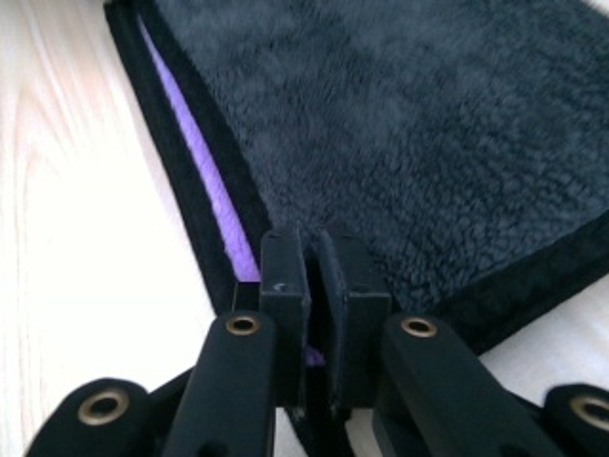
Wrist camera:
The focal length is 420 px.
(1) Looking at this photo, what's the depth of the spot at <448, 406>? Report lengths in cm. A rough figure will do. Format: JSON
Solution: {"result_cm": 5}
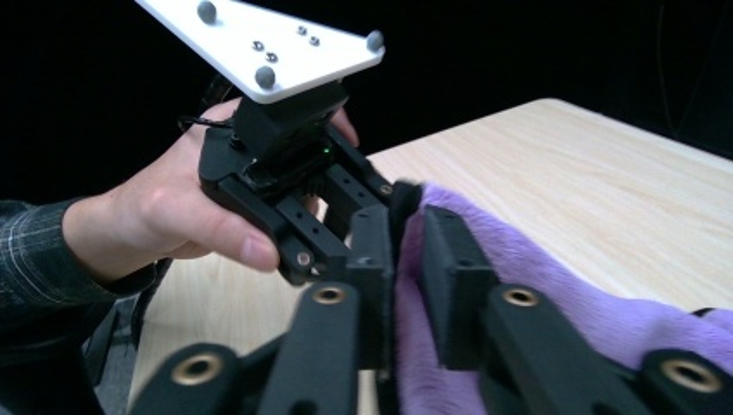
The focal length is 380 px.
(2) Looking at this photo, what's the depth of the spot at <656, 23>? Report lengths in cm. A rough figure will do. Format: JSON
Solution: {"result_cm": 120}
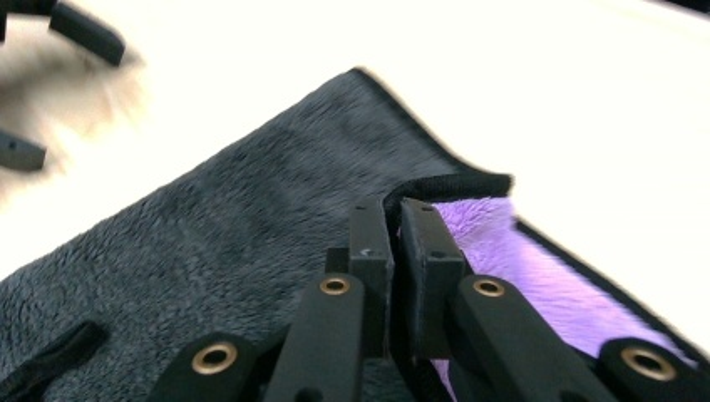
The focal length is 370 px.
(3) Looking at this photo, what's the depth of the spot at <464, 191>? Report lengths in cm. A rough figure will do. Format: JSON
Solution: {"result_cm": 15}
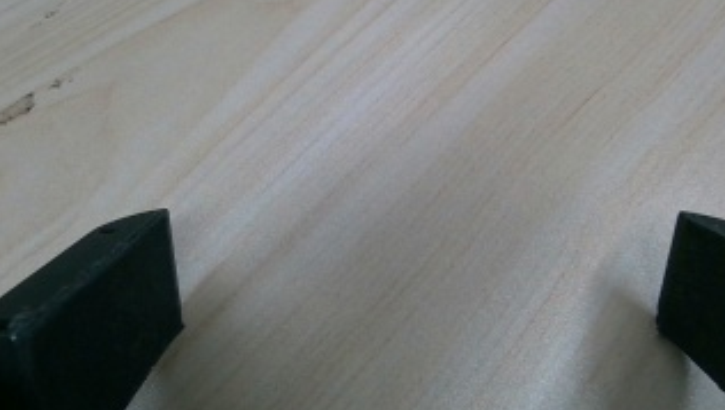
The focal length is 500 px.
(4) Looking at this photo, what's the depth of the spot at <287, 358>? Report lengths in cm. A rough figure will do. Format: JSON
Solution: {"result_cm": 10}
